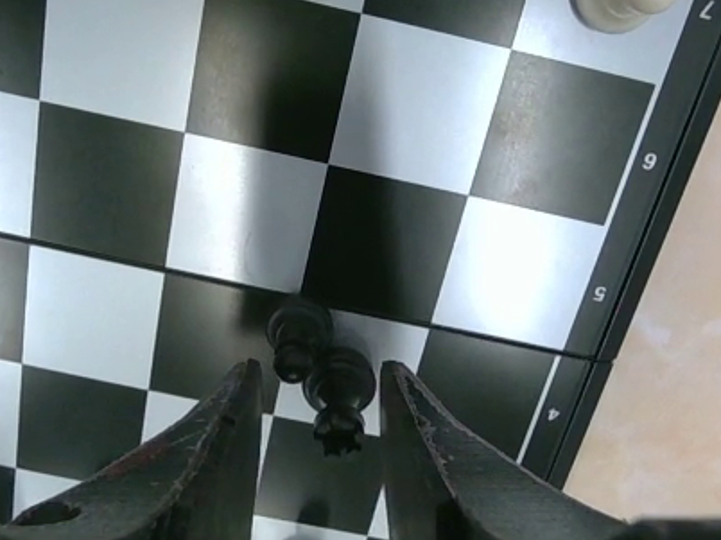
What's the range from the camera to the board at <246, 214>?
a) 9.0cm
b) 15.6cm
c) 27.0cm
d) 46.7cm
b
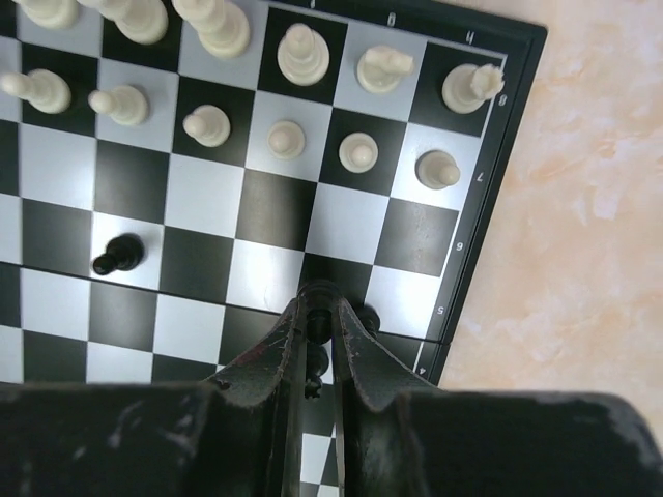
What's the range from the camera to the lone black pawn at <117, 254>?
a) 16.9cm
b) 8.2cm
a
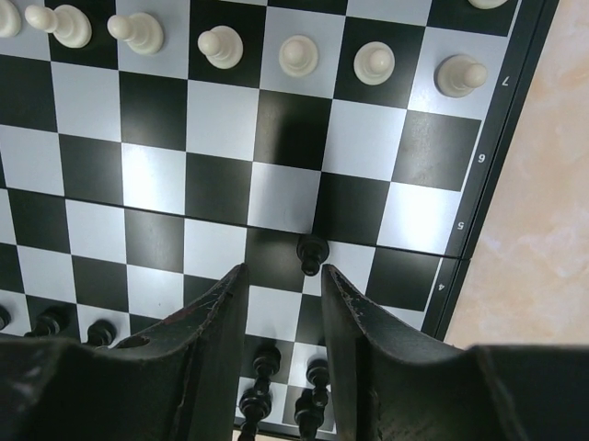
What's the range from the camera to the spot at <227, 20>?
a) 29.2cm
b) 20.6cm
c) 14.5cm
c
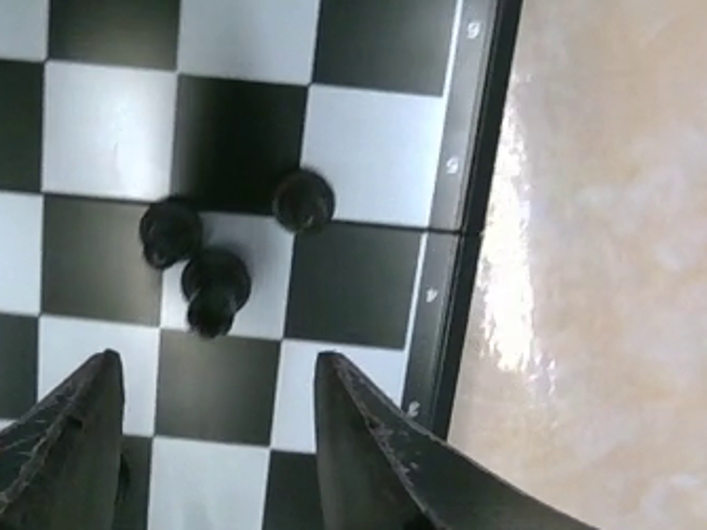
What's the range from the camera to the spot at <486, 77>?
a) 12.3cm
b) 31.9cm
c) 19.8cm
c
